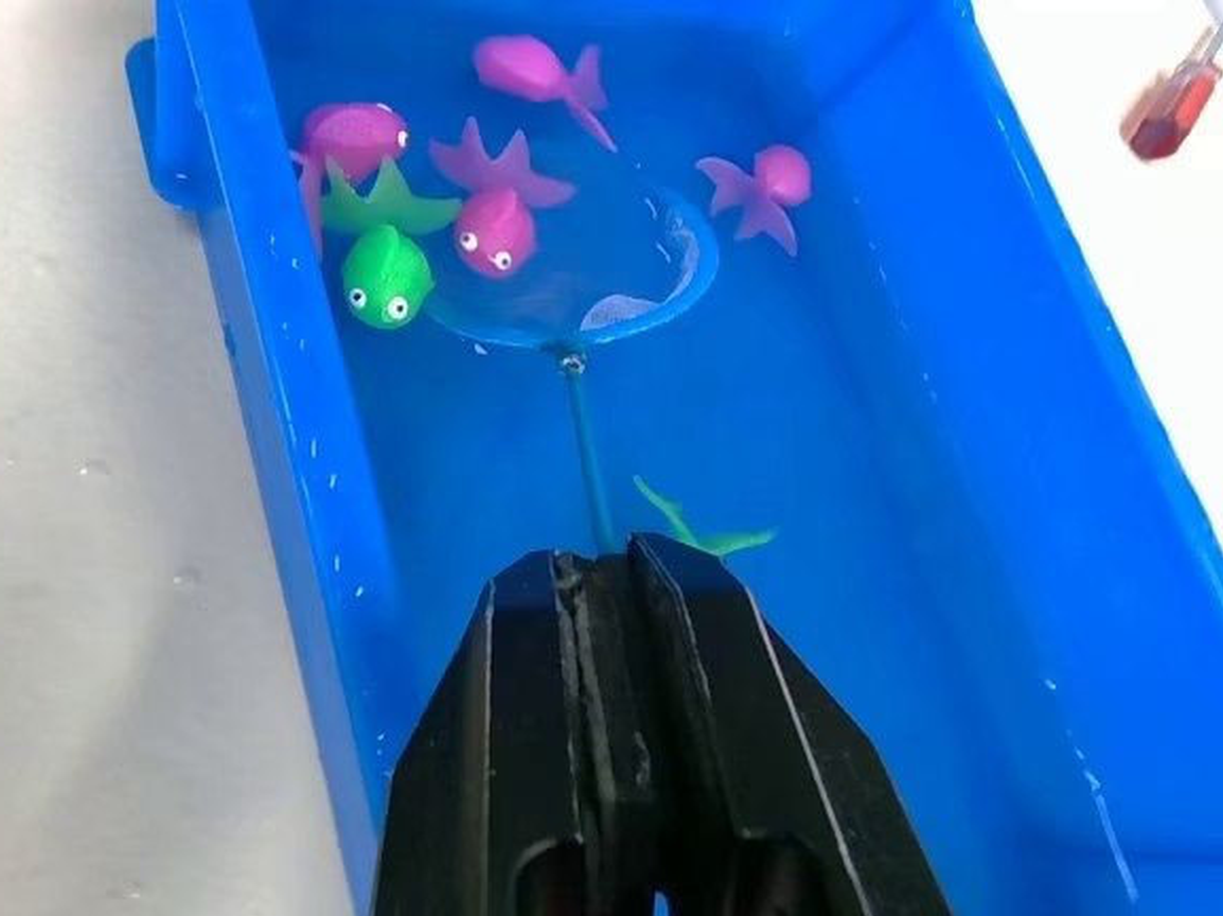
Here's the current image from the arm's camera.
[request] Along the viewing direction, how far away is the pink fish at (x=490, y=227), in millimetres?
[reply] Roughly 189 millimetres.
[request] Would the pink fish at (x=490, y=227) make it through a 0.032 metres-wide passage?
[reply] yes
